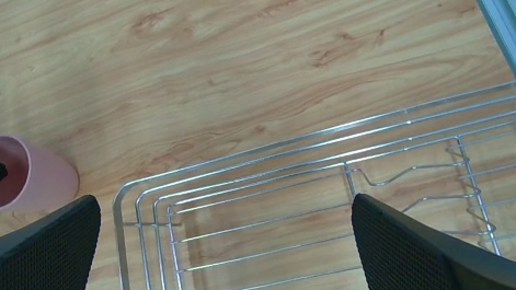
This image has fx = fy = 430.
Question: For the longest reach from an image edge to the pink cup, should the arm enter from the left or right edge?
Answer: right

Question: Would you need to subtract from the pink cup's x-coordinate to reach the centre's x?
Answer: no

